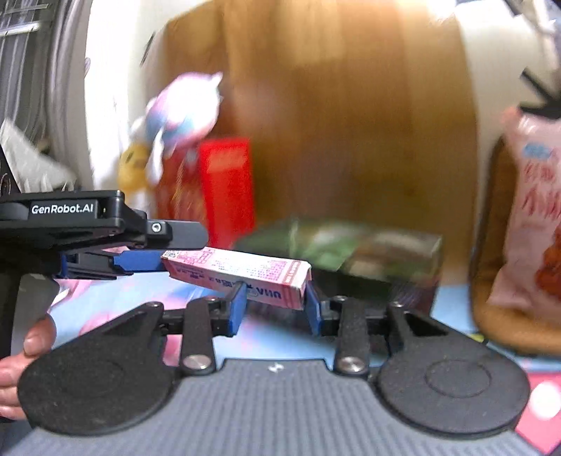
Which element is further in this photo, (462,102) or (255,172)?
(255,172)

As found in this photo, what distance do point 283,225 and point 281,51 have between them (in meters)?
0.284

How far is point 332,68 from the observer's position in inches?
12.47

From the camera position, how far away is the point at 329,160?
37.1cm

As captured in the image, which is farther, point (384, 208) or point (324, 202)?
point (324, 202)

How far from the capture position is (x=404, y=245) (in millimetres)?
270

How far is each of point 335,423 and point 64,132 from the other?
1218 mm

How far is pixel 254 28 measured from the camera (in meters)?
0.368

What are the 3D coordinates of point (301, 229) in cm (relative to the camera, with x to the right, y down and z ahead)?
(3.4, 0.1, 34.7)

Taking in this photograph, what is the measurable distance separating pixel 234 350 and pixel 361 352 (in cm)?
19.0

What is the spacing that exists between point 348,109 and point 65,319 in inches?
18.87

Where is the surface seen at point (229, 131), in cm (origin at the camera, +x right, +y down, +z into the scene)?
(-8.8, -18.5, 47.2)

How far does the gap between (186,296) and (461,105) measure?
1.381ft

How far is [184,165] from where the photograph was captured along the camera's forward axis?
383 mm

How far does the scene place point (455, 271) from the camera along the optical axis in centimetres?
30.6

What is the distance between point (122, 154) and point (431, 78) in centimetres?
59.5

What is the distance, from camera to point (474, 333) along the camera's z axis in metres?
0.197

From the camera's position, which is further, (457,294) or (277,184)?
(277,184)

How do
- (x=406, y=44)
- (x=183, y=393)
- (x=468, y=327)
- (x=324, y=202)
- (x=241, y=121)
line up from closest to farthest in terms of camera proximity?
(x=183, y=393), (x=468, y=327), (x=406, y=44), (x=324, y=202), (x=241, y=121)

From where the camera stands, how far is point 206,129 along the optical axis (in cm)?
42.8

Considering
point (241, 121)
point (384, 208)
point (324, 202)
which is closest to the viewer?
point (384, 208)

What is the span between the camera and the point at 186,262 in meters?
0.166

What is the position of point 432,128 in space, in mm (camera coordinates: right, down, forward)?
(194, -123, 265)
